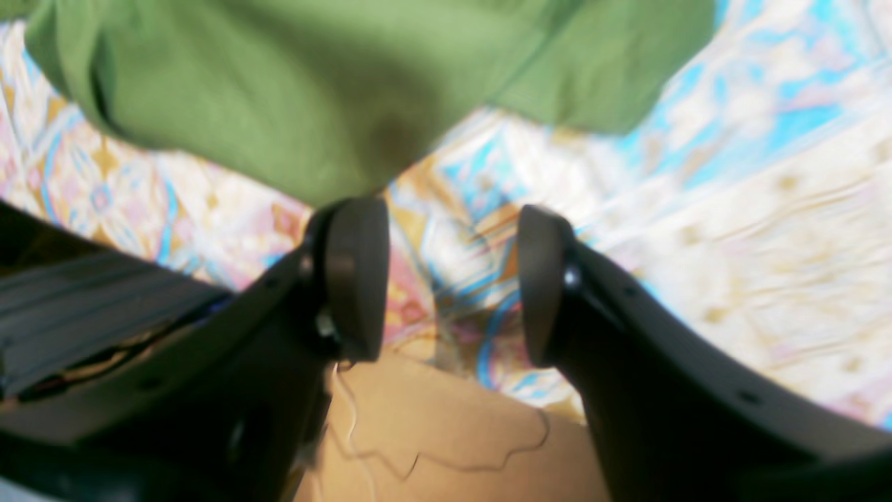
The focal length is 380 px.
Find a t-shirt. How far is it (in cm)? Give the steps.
Position in the image: (279, 84)
Opposite edges: (77, 103), (654, 103)
Apparent size = 654 - 77 = 577 px
True size ≈ 22.9 cm
Depth = focal length · true size / apparent size = 380 · 22.9 / 577 = 15.1 cm
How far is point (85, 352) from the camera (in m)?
0.29
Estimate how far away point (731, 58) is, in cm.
12.4
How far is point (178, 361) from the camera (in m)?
0.06
